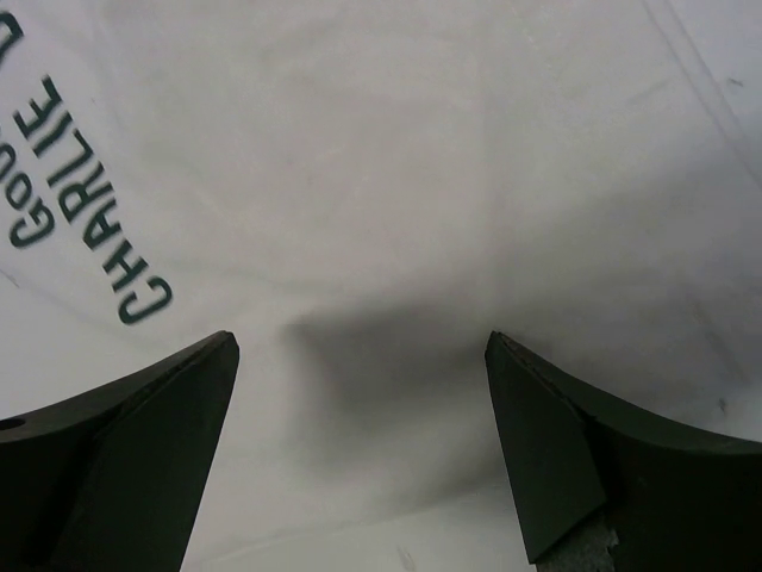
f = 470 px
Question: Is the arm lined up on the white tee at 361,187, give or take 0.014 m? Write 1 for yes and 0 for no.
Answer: 0

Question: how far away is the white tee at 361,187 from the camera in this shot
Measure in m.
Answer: 0.151 m

